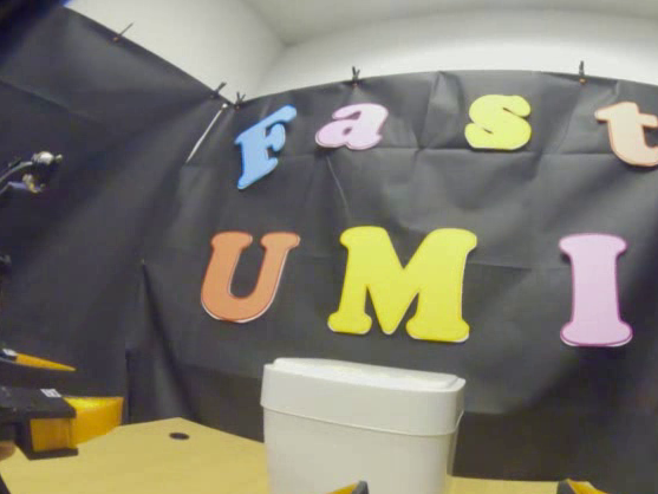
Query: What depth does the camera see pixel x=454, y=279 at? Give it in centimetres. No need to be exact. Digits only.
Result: 84
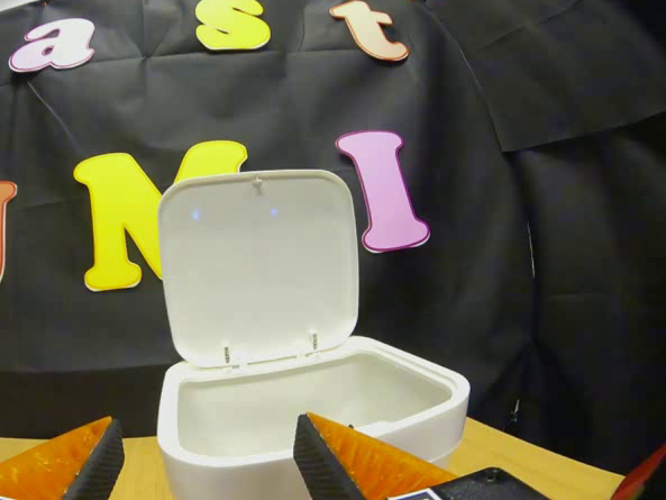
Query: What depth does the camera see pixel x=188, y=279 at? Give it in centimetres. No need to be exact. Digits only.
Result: 29
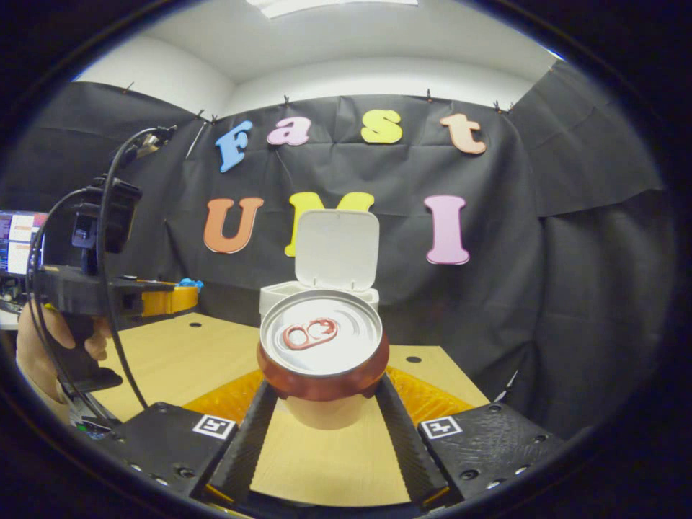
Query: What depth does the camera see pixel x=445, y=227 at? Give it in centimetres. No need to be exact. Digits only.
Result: 81
